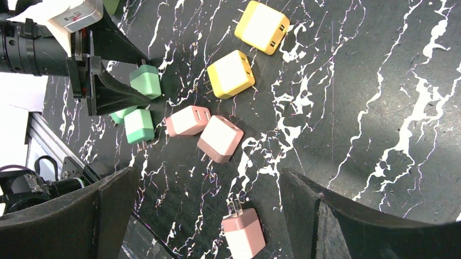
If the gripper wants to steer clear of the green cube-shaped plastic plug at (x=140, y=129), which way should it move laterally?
Right

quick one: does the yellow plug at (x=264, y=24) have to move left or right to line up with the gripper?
Left

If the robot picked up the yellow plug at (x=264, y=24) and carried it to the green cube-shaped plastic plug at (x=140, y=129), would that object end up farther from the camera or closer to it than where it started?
Farther

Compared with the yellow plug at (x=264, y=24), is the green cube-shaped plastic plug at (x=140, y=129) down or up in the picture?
Down

